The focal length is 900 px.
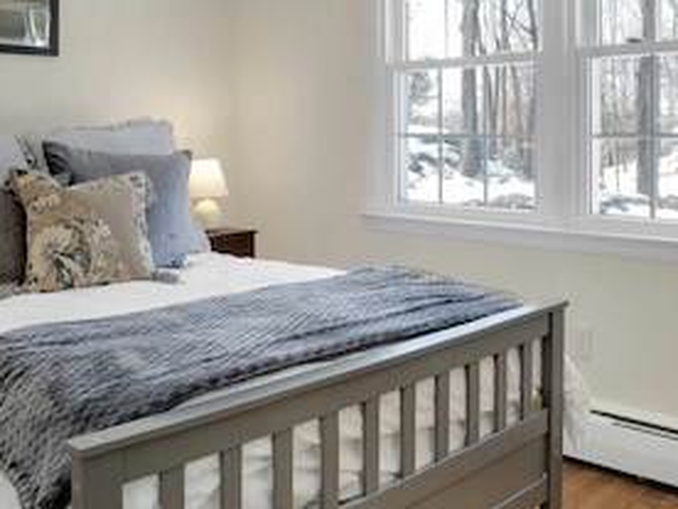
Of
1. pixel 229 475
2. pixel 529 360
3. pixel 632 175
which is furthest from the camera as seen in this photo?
pixel 632 175

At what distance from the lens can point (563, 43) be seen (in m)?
3.21

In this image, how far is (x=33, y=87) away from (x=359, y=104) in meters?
1.37

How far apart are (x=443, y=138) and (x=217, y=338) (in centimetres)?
196

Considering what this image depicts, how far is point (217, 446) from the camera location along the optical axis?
161 centimetres

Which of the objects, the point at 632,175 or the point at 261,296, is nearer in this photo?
the point at 261,296

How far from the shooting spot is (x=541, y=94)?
3289mm

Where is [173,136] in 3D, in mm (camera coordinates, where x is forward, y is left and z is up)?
(3865, 716, 507)

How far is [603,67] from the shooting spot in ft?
10.4

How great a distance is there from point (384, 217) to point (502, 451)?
163 centimetres

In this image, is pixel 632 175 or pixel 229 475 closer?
pixel 229 475

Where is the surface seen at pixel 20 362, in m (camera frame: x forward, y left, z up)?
(1.75, 0.63, -0.21)

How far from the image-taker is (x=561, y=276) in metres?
3.30

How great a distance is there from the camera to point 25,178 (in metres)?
2.82

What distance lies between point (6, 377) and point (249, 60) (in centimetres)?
292

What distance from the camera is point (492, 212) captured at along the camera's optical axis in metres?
3.51

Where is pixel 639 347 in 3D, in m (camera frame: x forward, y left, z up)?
(3.10, -1.02, -0.32)

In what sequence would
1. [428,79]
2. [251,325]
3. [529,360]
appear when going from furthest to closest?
[428,79] > [529,360] > [251,325]

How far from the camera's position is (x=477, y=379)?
2.27 metres

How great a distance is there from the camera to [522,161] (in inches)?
135

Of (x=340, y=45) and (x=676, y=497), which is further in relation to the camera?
(x=340, y=45)

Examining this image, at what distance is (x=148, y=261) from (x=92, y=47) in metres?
1.39

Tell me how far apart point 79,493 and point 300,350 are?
0.63 meters
